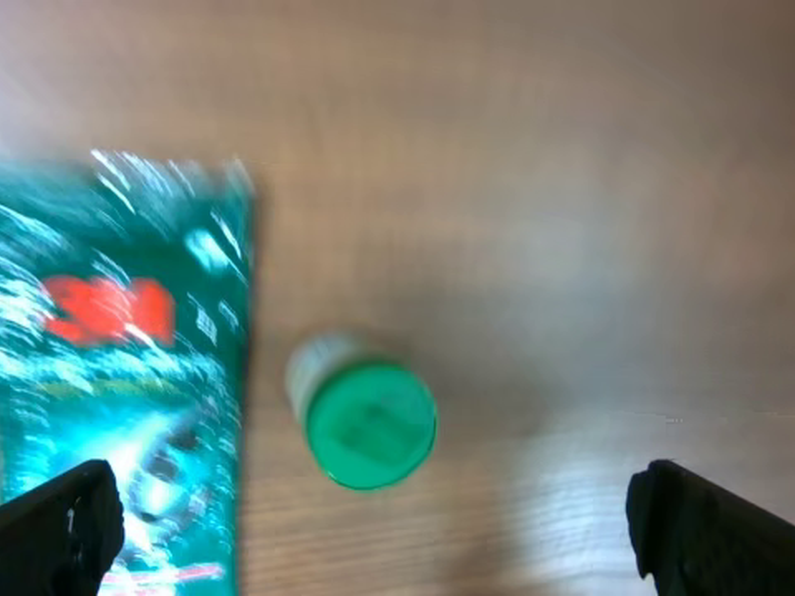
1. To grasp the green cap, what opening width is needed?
6.7 cm
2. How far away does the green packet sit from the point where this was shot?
30.1 cm
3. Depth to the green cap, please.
27.2 cm
